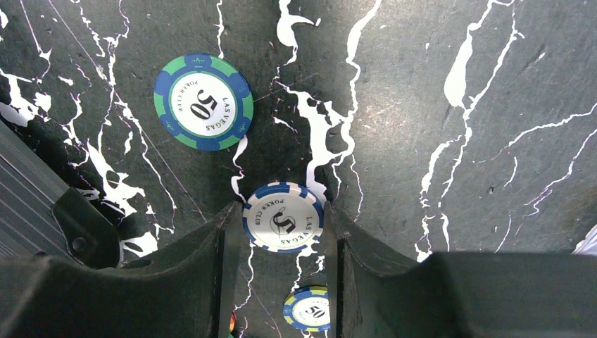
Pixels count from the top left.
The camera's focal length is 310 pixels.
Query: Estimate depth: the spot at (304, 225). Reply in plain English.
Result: Approximately 14.4 centimetres.
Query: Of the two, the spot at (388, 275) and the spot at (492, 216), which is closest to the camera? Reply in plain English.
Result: The spot at (388, 275) is nearer.
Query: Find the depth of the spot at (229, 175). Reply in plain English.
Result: Roughly 14.2 centimetres from the viewpoint.
